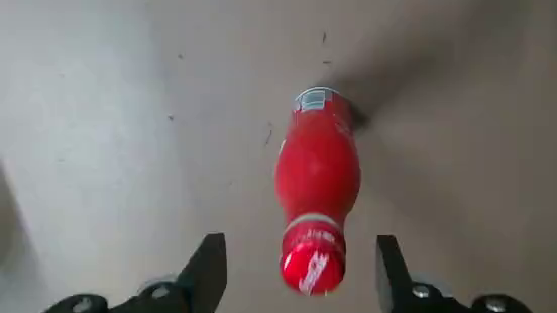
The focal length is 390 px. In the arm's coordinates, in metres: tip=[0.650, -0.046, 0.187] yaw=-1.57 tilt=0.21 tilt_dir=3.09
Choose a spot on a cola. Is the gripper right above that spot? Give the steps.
Cola: at (318, 172)
Where the gripper would land: (303, 244)
Gap right in the picture ≈ 0.005 m
Gap up in the picture ≈ 0.011 m
Picture right, in the arm's axes = (cos(yaw), sin(yaw)) = (cos(-1.57), sin(-1.57)) = (0.001, -1.000)
Picture up, in the arm's axes = (-sin(yaw), cos(yaw)) = (1.000, 0.001)
Move = gap right × picture right + gap up × picture up = 0.005 × (0.001, -1.000) + 0.011 × (1.000, 0.001) = (0.011, -0.005) m
Goal = tip + move = (0.650, -0.046) + (0.011, -0.005) = (0.661, -0.051) m
Distance to move = √(0.011² + (-0.005)²) = 0.012 m
Lined up (within 0.02 m)? 0.012 < 0.02, so yes
